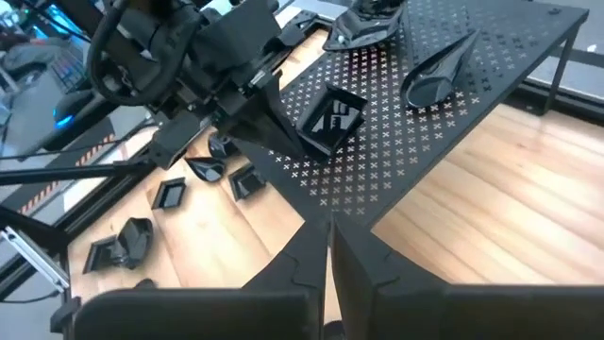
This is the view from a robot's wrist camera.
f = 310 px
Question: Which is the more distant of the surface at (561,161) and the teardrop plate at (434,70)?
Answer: The surface at (561,161)

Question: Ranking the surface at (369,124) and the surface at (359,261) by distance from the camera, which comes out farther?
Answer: The surface at (369,124)

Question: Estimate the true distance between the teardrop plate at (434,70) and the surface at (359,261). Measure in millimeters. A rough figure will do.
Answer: About 281 mm

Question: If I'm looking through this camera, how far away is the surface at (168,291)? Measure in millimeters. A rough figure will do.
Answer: About 35 mm

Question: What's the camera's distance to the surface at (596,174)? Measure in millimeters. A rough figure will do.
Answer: About 323 mm

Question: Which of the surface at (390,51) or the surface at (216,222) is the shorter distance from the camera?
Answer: The surface at (390,51)

